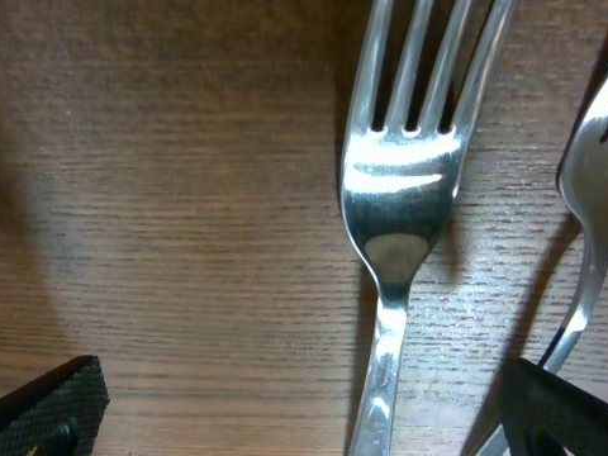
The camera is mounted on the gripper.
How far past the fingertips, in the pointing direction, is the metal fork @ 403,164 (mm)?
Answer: 12 millimeters.
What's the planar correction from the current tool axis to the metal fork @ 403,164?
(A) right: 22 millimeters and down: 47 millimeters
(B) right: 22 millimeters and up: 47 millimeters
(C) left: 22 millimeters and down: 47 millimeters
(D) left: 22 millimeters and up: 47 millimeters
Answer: B
